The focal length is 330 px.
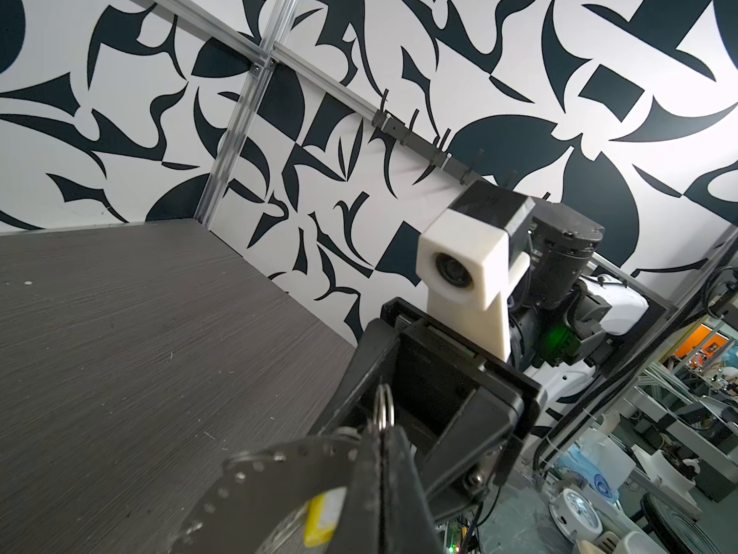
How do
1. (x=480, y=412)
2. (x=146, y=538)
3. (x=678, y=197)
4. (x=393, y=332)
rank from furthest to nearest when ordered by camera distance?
(x=678, y=197), (x=146, y=538), (x=393, y=332), (x=480, y=412)

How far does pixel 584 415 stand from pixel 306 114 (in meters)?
0.889

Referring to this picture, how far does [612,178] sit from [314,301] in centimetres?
71.1

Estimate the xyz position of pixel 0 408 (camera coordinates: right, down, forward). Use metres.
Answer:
(-0.377, 0.125, 0.357)

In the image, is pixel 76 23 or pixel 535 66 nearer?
pixel 76 23

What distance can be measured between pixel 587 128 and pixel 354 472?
75.7 cm

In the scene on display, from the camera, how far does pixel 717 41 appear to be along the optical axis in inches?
20.86

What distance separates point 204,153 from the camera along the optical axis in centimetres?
80.8

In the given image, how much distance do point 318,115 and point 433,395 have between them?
74.4 centimetres

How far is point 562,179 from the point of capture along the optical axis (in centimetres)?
64.3

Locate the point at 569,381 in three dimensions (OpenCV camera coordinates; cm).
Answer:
(27.7, 13.4, 44.8)

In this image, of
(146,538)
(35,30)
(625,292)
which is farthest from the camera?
(35,30)

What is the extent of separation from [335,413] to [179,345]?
0.476 metres

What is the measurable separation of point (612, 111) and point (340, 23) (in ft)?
1.948

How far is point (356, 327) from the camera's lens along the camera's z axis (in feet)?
2.804

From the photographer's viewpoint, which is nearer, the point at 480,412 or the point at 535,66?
the point at 480,412

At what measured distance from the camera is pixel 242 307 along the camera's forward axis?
68.3 cm

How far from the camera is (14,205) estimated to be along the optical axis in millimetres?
542

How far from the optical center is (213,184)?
0.870 meters

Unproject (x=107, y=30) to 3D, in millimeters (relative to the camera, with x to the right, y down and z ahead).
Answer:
(-407, -360, 507)

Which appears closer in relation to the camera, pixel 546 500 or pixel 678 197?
pixel 678 197

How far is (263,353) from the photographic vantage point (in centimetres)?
61.7

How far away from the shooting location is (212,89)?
0.720 m
